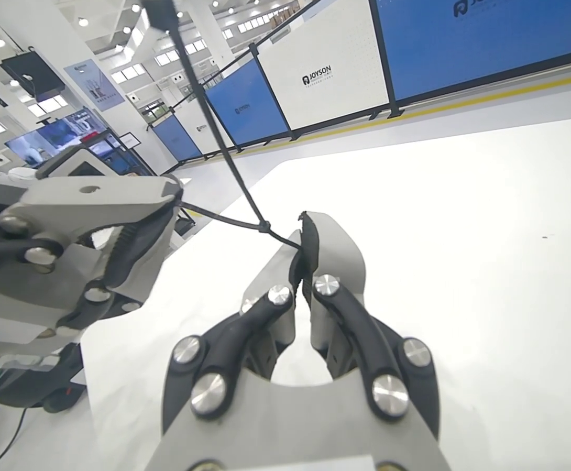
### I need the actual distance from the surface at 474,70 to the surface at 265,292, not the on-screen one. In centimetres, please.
Roughly 241 cm.

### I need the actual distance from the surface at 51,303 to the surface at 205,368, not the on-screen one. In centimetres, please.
Roughly 10 cm.

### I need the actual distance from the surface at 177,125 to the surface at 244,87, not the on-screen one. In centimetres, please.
Roughly 212 cm.

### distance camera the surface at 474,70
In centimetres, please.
Roughly 160 cm.

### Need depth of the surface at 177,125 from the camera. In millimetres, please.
Roughly 4471 mm.

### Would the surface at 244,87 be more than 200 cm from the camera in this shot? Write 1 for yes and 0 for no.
1

